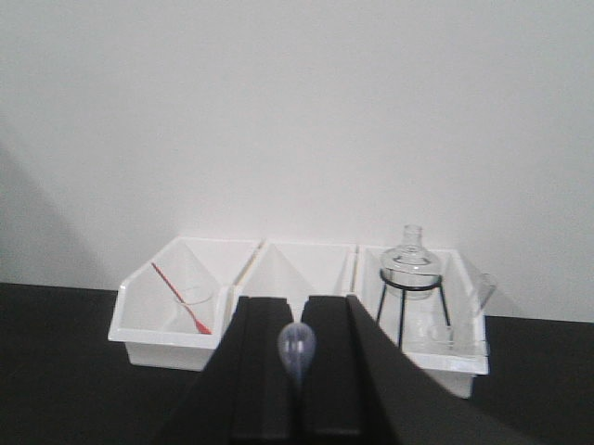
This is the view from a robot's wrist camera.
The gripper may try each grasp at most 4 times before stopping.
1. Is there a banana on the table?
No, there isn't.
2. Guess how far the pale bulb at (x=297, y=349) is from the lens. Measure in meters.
0.094
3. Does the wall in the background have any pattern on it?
No, the wall is plain and pale with no pattern.
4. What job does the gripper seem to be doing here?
Handling a small pale bulb-ended object
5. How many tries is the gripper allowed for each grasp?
It is allowed at most 4 tries for each grasp.
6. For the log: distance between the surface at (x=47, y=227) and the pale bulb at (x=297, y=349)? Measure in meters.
0.864
